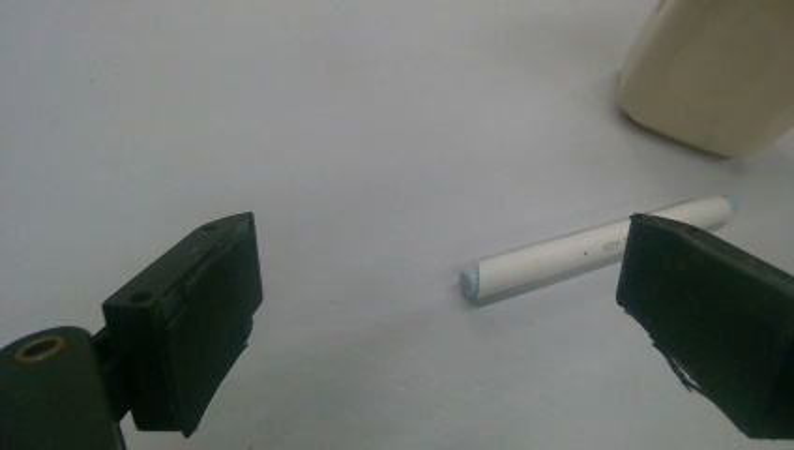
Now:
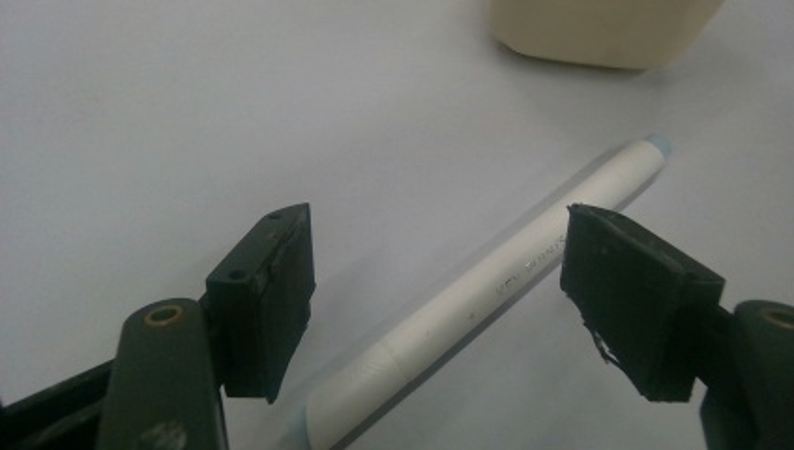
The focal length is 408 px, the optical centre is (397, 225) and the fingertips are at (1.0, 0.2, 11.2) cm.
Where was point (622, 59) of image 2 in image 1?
[713, 143]
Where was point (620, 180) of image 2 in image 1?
[691, 217]
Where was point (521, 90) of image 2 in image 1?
[632, 147]
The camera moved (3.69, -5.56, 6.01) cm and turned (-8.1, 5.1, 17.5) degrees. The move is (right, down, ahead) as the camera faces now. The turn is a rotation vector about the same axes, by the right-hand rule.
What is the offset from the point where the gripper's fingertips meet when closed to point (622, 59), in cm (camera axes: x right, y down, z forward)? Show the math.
In image 1: (713, 143)
Lens distortion: small
Without the rotation = (713, 143) rotated by (8.1, -5.1, -17.5) degrees = (627, 2)
Parallax in y = 2 - 59 = -57 px
Pixels from centre = 2 - 225 = -223 px
Depth = (focal length * move down - pixels from centre * move ahead) / parallax = (408 * (-5.56) - (-223) * 6.01) / (-57) = (-2268.48 - (-1340.23)) / (-57) = -928.25 / (-57) = 16.3 cm
Right of the camera = (x - centre x) * depth / focal length = (622 - 397) * 16.3 / 408 = 9.0 cm
Down from the camera = (y - centre y) * depth / focal length = (59 - 225) * 16.3 / 408 = -6.6 cm
From the fingertips = (right, down, depth) - fingertips = (9.0, -6.6, 16.3) - (1.0, 0.2, 11.2) = (8.0, -6.8, 5.1) cm
Between the fingers? no
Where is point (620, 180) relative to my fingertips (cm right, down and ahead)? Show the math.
In image 1: (691, 217)
Lens distortion: small
Without the rotation = (691, 217) rotated by (8.1, -5.1, -17.5) degrees = (623, 81)
Parallax in y = 81 - 180 = -99 px
Pixels from centre = 81 - 225 = -144 px
Depth = (focal length * move down - pixels from centre * move ahead) / parallax = (408 * (-5.56) - (-144) * 6.01) / (-99) = (-2268.48 - (-865.44)) / (-99) = -1403.04 / (-99) = 14.2 cm
Right of the camera = (x - centre x) * depth / focal length = (620 - 397) * 14.2 / 408 = 7.8 cm
Down from the camera = (y - centre y) * depth / focal length = (180 - 225) * 14.2 / 408 = -1.6 cm
From the fingertips = (right, down, depth) - fingertips = (7.8, -1.6, 14.2) - (1.0, 0.2, 11.2) = (6.8, -1.8, 3.0) cm
Between the fingers? no
